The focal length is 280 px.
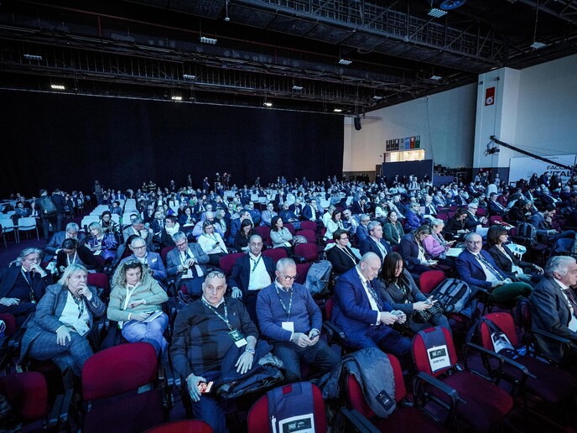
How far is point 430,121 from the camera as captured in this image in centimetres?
1992

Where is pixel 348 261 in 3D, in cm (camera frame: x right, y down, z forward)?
(81, 61, 386)

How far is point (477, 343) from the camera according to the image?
250cm

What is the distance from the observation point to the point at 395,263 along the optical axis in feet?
9.33

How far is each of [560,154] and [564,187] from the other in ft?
13.1

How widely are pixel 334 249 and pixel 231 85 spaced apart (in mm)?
14053

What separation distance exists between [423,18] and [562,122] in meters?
9.16

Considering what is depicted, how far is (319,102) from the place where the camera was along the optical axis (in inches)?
873

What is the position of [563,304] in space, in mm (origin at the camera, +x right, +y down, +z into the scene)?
(2247, 718, 2354)

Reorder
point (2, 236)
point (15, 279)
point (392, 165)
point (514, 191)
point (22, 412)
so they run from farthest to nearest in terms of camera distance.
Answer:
point (392, 165) → point (514, 191) → point (2, 236) → point (15, 279) → point (22, 412)

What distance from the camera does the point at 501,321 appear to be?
2.40m

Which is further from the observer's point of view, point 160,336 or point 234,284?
point 234,284

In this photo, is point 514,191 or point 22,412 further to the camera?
point 514,191

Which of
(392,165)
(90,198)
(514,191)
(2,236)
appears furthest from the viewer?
(392,165)

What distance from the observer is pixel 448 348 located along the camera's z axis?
2168 millimetres

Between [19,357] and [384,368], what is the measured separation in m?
2.66

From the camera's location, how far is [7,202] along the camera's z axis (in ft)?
38.8

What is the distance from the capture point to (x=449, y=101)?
1863cm

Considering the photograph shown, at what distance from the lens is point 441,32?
38.3 ft

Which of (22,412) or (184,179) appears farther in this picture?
(184,179)

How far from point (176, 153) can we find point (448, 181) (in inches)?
677

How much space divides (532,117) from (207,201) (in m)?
17.4

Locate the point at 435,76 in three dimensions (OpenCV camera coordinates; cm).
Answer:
(786, -747, 1530)
